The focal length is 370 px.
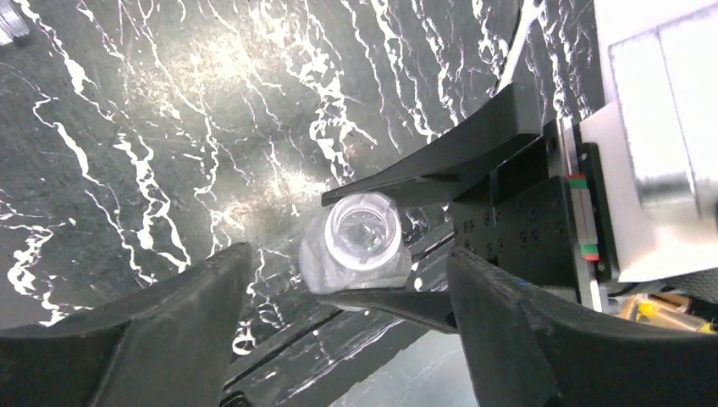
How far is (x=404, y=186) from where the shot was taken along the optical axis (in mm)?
178

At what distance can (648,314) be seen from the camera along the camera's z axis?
31.19 inches

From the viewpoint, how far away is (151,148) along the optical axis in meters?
0.360

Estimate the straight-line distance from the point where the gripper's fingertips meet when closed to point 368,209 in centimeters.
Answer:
3.4

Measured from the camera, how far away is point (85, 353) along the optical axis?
5.8cm

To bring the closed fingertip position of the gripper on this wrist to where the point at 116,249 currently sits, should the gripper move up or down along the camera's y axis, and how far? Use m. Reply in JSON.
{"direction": "down", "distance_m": 0.025}

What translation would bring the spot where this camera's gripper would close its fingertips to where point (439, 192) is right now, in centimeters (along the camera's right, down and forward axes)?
(4.8, -2.5, 4.3)

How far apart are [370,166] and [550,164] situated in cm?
33.9

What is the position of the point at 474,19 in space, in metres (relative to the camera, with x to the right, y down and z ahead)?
(0.168, -0.256, 0.498)

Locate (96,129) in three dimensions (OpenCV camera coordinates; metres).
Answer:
(-0.238, -0.072, 0.337)

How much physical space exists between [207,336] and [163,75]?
328mm

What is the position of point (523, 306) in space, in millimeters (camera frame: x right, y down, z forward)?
(39, 23, 83)

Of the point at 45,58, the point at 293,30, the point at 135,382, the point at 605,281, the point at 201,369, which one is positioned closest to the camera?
the point at 135,382

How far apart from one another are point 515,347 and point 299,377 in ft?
1.519

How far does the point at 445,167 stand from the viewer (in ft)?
0.533

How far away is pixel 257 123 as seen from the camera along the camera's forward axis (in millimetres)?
400

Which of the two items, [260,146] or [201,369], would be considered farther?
[260,146]

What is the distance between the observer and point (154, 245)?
1.244 ft

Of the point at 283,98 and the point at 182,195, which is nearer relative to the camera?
the point at 182,195

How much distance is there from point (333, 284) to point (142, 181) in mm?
276

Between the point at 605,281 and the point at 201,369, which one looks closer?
the point at 201,369

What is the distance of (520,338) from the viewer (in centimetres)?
8.3

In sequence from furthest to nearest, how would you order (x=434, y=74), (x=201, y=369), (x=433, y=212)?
(x=433, y=212), (x=434, y=74), (x=201, y=369)

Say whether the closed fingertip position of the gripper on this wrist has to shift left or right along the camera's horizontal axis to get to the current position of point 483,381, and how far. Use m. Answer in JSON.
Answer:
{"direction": "right", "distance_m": 0.041}

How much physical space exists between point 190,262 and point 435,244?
33.9cm

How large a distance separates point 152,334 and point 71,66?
1.156ft

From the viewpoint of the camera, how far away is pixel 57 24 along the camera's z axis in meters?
0.310
